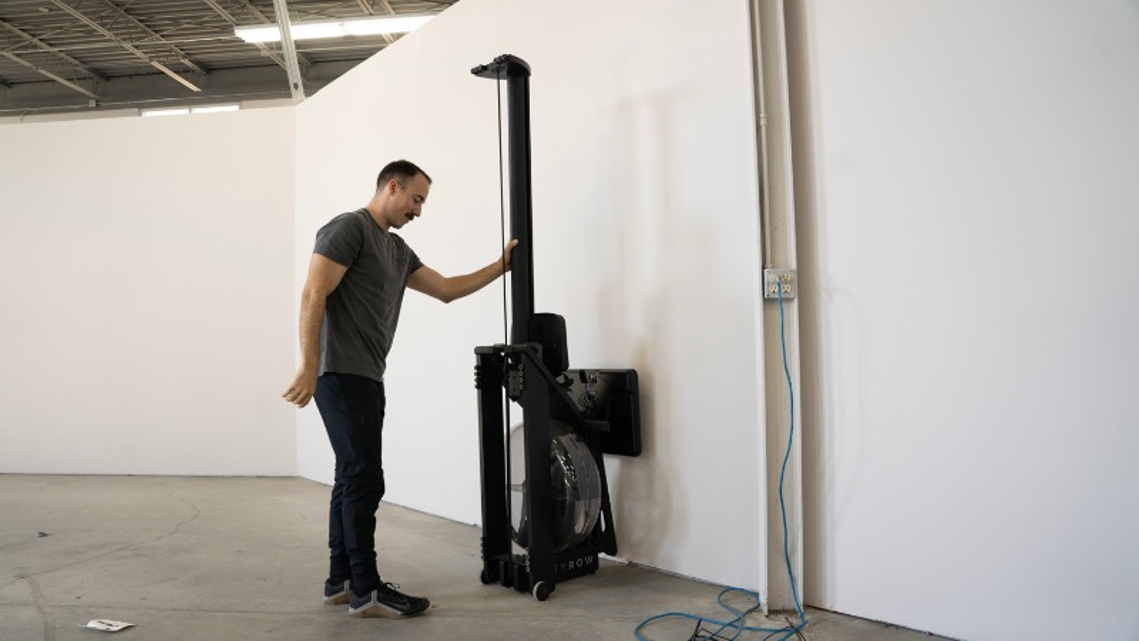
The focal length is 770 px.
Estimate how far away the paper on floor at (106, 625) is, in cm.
216.6
